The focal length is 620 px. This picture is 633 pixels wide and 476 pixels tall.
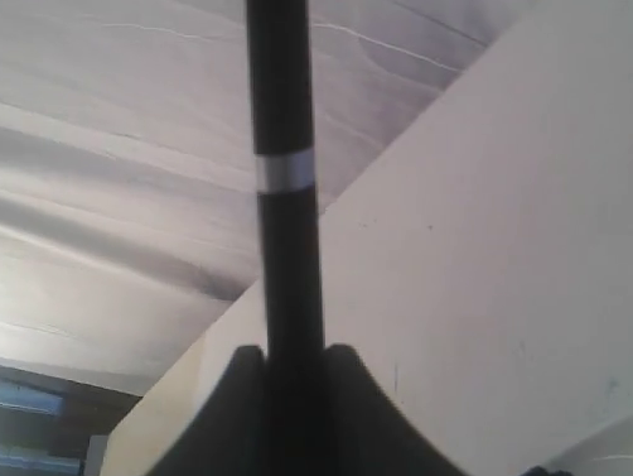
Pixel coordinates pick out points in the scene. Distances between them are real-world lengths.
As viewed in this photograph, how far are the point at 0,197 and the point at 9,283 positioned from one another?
0.512 metres

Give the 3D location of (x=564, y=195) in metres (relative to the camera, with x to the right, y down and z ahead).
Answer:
(0.158, -0.028, 0.410)

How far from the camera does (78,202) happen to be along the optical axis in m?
1.118

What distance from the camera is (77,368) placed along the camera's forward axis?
92.55 inches

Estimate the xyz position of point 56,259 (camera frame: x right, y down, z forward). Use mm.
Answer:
(-586, 48, 1376)

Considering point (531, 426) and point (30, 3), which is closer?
point (531, 426)

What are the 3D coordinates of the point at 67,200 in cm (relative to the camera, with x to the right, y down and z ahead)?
(-45.4, -6.9, 111.3)

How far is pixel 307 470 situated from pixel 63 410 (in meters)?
3.245

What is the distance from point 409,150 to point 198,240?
0.660 m

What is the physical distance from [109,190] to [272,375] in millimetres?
1029

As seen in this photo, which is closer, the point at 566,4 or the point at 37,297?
the point at 566,4

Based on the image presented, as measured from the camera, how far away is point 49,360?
90.16 inches

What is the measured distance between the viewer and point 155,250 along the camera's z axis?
4.171 feet

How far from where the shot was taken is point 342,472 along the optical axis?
8.9cm

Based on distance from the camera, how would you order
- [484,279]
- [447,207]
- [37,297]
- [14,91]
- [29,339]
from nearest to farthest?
[484,279] → [447,207] → [14,91] → [37,297] → [29,339]

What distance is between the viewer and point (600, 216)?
377 millimetres

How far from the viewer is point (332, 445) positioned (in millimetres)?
99

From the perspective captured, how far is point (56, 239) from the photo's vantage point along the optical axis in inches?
50.28

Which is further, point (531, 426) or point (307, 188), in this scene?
point (531, 426)

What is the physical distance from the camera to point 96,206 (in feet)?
3.677

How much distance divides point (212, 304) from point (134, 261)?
0.252 metres

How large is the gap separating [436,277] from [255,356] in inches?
16.70

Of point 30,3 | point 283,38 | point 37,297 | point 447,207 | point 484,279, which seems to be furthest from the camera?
point 37,297
